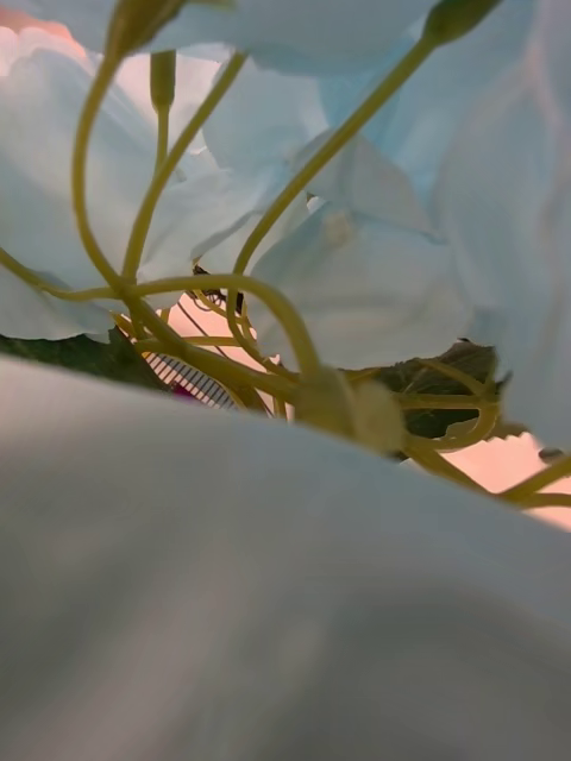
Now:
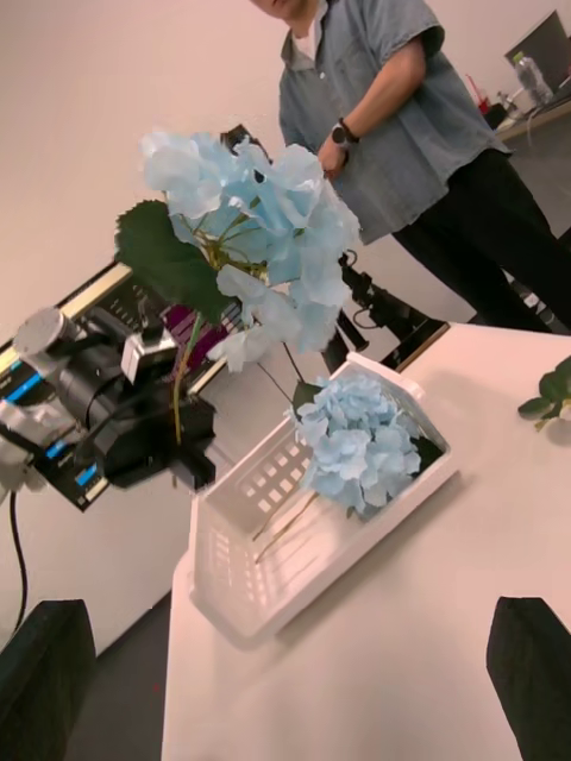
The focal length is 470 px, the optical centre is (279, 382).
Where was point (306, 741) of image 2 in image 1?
out of view
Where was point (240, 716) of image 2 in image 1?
out of view
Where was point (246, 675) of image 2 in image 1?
out of view
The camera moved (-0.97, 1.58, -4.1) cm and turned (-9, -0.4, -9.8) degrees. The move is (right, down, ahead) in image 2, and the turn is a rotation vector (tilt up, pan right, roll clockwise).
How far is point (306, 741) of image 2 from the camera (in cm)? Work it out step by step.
In image 1: out of view, so can't triangulate
Depth by eye ~ 43.0 cm
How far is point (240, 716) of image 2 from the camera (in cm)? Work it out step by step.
In image 1: out of view, so can't triangulate
Depth by eye ~ 51.1 cm
